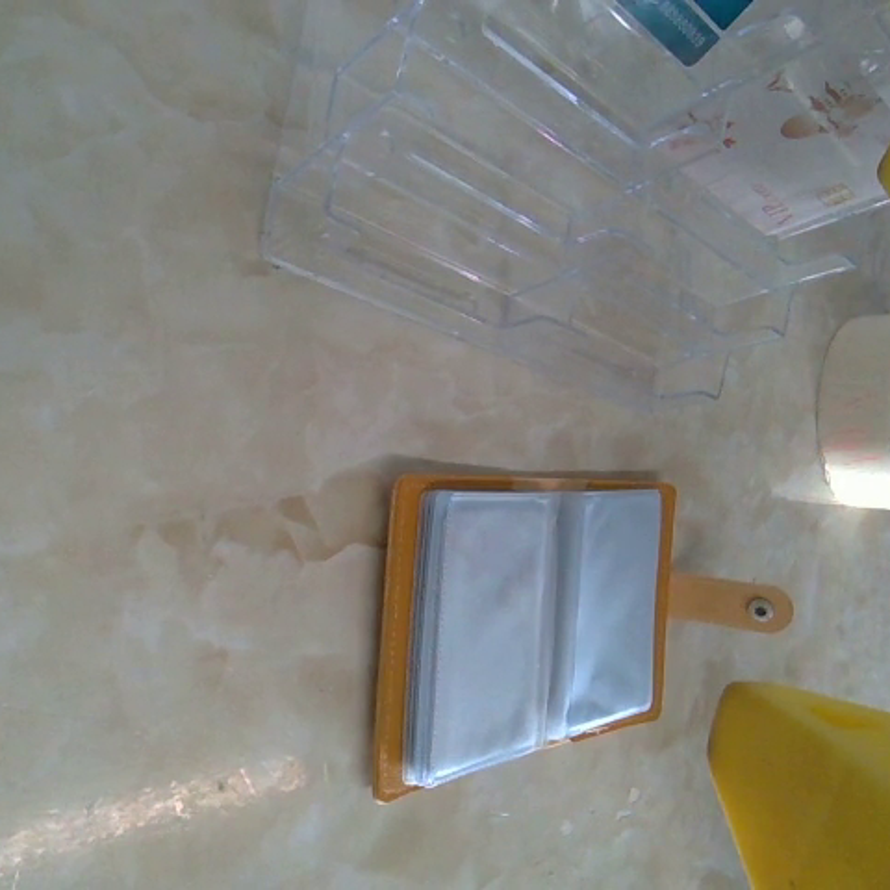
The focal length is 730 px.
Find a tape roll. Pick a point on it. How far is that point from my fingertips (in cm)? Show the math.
Where the fingertips would meet: at (348, 717), depth ≈ 9.4 cm
Tape roll: at (883, 381), depth ≈ 39.4 cm
Ahead = object depth − fingertip depth = 39.4 − 9.4 = 30.0 cm
Right of the fingertips ≈ 29.5 cm
Down from the fingertips ≈ -7.3 cm
Total distance = √(ahead² + right² + down²) = √(30.0² + 29.5² + (-7.3)²) = 42.7 cm
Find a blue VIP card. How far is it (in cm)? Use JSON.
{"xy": [701, 38], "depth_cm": 19.7}
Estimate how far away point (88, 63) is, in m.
0.177
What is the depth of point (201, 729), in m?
0.200
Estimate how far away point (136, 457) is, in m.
0.187
